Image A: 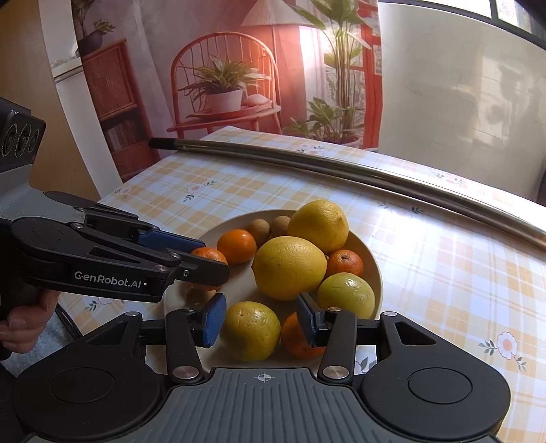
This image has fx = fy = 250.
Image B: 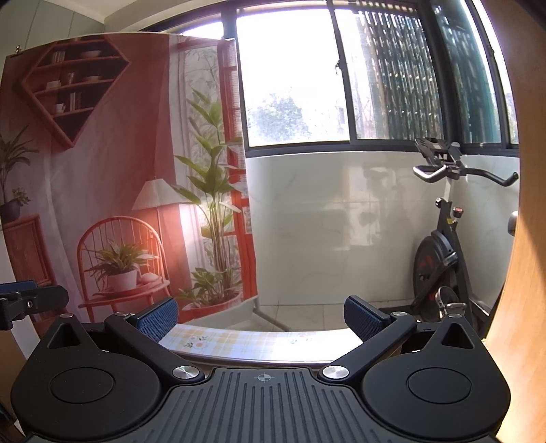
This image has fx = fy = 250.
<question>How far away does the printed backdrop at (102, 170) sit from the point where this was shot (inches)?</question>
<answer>34.9</answer>
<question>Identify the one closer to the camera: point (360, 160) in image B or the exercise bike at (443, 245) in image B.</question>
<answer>exercise bike at (443, 245) in image B</answer>
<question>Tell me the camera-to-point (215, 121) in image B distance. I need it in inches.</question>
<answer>45.4</answer>
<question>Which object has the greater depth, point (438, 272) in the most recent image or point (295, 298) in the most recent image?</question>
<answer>point (295, 298) in the most recent image</answer>
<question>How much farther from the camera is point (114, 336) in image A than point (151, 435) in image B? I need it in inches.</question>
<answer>1.5</answer>
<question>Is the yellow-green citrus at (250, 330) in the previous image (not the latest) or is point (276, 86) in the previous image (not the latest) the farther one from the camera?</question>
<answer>point (276, 86) in the previous image (not the latest)</answer>
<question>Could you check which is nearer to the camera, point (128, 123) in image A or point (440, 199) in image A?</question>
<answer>point (440, 199) in image A</answer>
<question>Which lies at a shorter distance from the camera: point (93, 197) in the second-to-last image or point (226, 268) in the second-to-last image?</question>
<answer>point (226, 268) in the second-to-last image</answer>
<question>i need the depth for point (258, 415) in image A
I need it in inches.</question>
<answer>1.7</answer>
